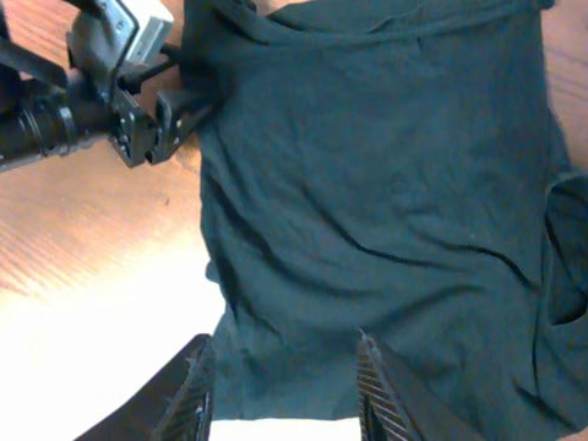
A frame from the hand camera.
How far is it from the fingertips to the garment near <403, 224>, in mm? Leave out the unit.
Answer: 263
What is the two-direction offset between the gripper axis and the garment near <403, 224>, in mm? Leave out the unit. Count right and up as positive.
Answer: 97, -74
